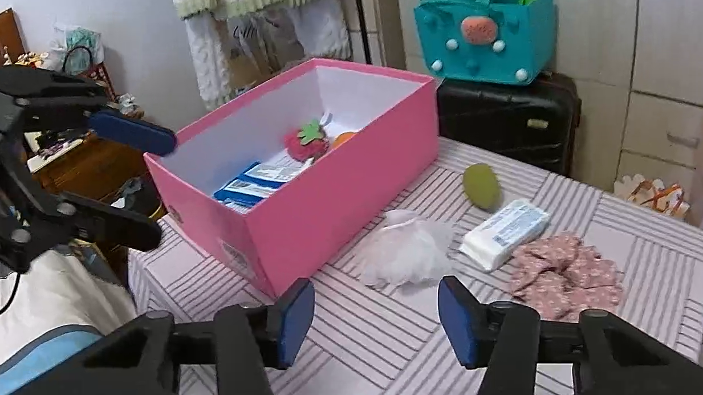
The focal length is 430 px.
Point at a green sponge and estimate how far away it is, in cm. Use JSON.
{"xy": [480, 183], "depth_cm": 44.4}
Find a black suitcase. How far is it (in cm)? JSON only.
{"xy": [509, 121], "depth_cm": 98.4}
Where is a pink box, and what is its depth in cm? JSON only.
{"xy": [344, 195], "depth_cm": 40.8}
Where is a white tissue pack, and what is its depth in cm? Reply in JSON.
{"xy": [504, 232], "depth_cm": 39.0}
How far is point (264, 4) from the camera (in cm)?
119.4
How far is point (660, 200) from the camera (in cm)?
98.4
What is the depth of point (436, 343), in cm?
32.6
